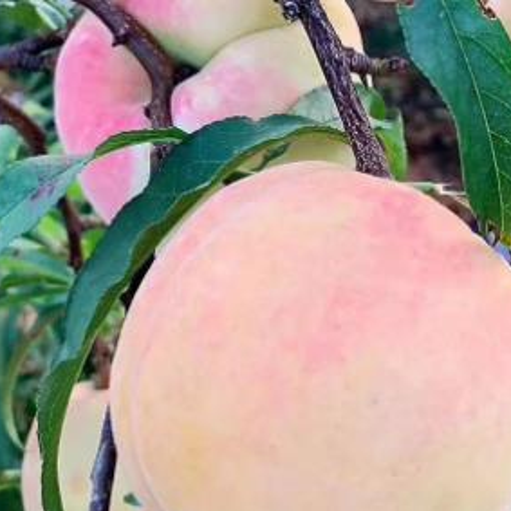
How far is the green leaf seen at (136,253) located from the large peach seen at (331,394)? -> Roughly 5.2 cm.
What is the distance between the camera and the thin twig seen at (33,147)? -> The thin twig seen at (33,147) sits about 52.9 cm away.
Camera-to-green leaf seen at (136,253) range? -> It's 34.4 cm away.
Check: the large peach seen at (331,394) nearer than 19 cm to camera? -> no
Let me know the depth of the spot at (322,109). -> It's about 39.0 cm away.
depth of the spot at (345,418) -> It's roughly 31.5 cm from the lens.
What's the distance to the spot at (275,56) from the camera position? -> Somewhere near 41.2 cm.
